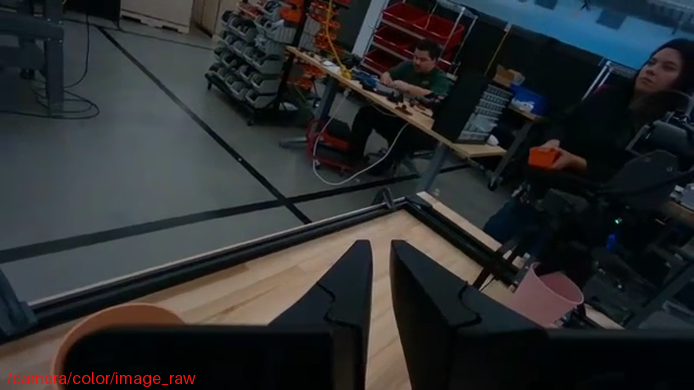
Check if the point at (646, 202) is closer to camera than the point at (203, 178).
yes
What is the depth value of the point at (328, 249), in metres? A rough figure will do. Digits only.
0.6
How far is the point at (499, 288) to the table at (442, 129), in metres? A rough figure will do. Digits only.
1.7
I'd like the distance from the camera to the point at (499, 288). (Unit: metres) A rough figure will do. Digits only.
0.7
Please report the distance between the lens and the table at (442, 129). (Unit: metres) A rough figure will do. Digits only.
2.2
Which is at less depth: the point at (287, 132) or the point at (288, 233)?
point at (288, 233)
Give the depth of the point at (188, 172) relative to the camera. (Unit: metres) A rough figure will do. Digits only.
2.3
